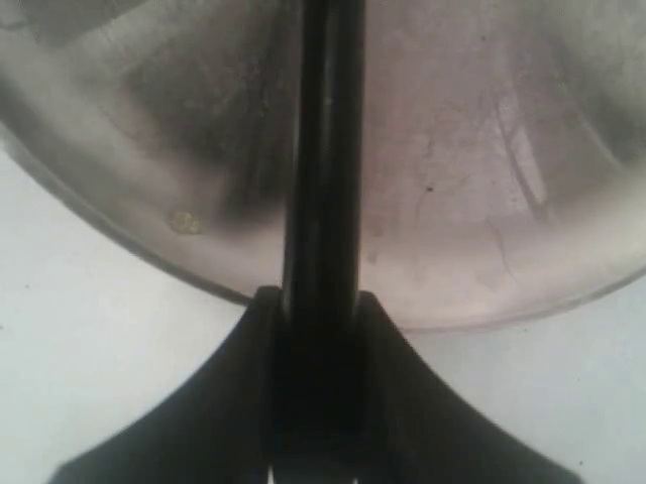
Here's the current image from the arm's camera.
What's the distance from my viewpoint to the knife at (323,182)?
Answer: Its depth is about 10.0 centimetres.
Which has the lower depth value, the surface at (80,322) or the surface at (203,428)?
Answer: Pretty sure it's the surface at (203,428).
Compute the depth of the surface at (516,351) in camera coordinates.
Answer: It's 16.8 centimetres away.
